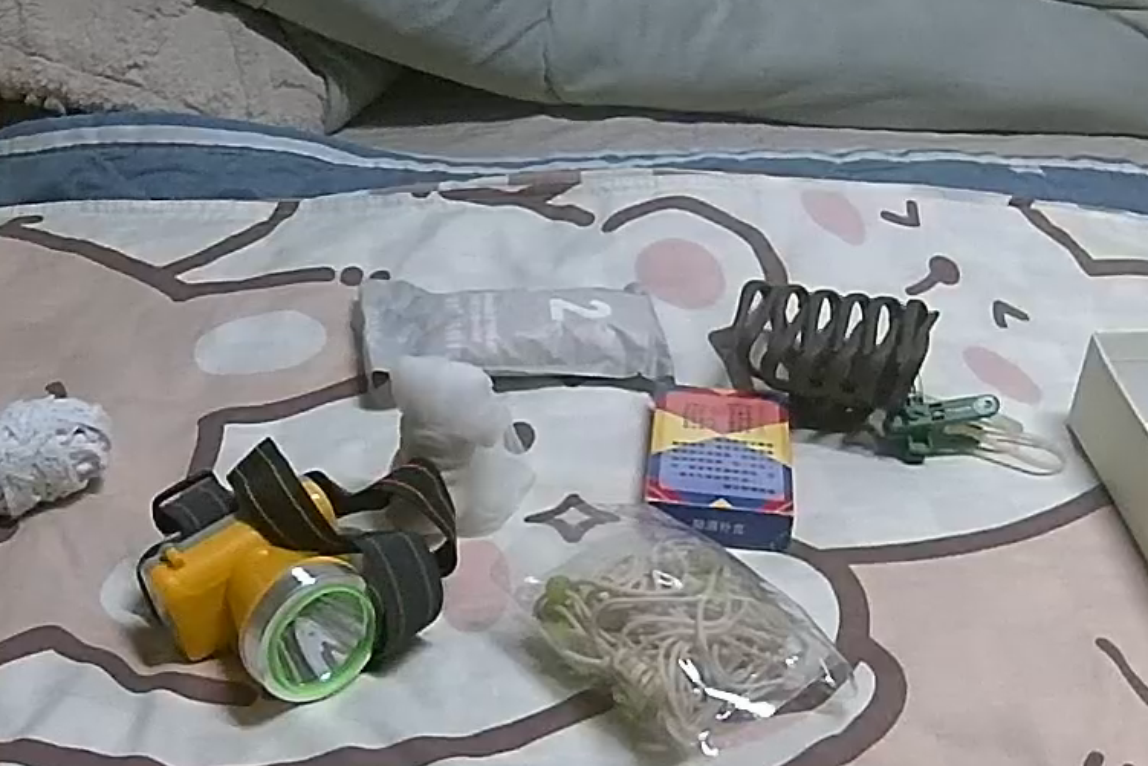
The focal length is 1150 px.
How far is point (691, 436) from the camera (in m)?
0.467
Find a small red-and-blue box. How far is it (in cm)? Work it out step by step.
Position in the image: (723, 447)
Edges: (648, 464), (793, 472)
Apparent size = √((793 - 648)² + (472 - 464)²) = 145 px
Actual size ≈ 6.0 cm
Depth = focal length · actual size / apparent size = 1150 · 6.0 / 145 = 47.6 cm
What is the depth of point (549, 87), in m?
0.741
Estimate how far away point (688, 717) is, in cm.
36.0
